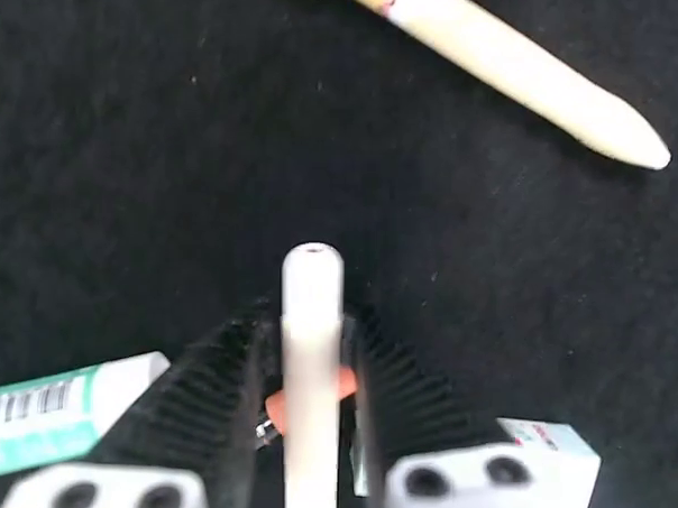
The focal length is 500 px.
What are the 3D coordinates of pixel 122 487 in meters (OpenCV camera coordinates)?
(-0.031, 0.033, 0.073)

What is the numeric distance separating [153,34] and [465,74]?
0.068 meters

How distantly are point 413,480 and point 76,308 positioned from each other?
0.297ft

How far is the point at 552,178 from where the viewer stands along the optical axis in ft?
0.386

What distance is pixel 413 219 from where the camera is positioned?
0.393ft

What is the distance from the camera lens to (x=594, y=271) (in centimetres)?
12.3

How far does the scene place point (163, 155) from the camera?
11.5cm

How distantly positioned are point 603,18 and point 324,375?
0.336ft

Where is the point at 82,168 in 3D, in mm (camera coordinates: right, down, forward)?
(-57, -19, 115)

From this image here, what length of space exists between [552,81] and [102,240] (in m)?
0.109

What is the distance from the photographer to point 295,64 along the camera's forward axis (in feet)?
0.366

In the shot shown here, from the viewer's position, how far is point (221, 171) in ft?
0.382

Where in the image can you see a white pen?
(312, 305)

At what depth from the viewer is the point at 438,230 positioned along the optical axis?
120 millimetres

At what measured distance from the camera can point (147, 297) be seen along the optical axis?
123mm
